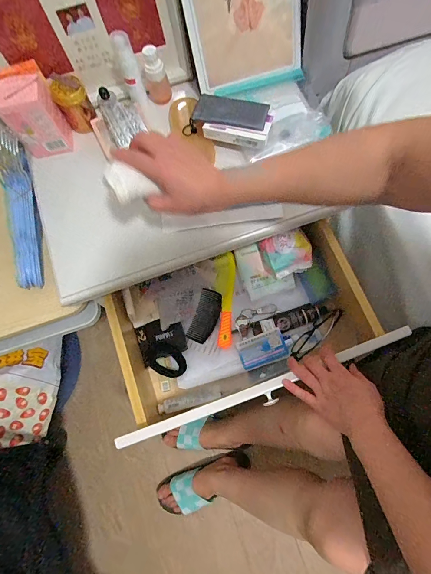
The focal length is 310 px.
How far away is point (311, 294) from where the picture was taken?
1.899ft

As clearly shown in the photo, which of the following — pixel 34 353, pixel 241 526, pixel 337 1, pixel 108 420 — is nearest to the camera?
pixel 337 1

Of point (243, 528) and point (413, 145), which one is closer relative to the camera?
point (413, 145)

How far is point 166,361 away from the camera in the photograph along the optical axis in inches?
22.64

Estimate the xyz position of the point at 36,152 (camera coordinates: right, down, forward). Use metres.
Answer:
(-0.292, -0.217, 0.549)

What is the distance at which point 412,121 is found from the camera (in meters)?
0.29

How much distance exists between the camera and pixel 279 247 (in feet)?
1.84

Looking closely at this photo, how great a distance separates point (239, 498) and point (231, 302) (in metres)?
0.42

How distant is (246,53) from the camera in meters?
0.56

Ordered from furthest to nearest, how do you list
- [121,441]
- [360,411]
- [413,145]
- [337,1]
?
[337,1], [121,441], [360,411], [413,145]

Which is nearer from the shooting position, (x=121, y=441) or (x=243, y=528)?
(x=121, y=441)

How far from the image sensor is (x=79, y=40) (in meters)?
0.53

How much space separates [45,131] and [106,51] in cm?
16.8

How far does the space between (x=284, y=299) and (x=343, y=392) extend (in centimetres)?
22.8

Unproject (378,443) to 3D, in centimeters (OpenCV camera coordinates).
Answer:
(19.6, 18.9, 34.0)

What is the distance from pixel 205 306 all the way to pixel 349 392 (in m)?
0.30

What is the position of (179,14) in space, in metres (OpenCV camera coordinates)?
(-0.053, -0.418, 0.516)

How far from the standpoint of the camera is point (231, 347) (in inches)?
22.93

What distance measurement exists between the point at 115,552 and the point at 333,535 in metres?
0.62

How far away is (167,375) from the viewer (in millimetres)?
566

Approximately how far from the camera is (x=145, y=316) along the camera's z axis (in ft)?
1.94

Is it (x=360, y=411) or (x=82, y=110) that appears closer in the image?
(x=360, y=411)

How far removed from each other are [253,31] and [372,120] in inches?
9.95
